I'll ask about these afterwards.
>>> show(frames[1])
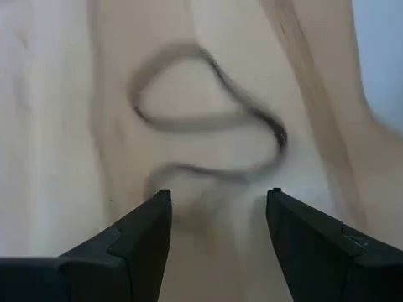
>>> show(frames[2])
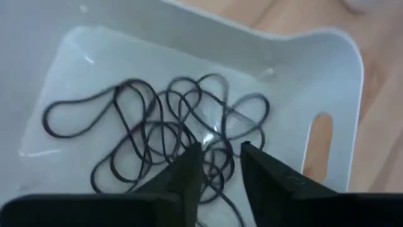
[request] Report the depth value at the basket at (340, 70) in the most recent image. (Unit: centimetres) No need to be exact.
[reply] Around 12cm.
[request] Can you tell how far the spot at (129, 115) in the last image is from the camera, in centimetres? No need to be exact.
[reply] Around 16cm.
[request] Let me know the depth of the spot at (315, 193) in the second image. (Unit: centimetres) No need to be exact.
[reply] Around 6cm.
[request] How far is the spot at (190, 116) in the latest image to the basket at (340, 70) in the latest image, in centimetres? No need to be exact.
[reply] Around 11cm.
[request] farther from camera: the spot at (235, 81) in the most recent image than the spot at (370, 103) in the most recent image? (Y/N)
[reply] N.
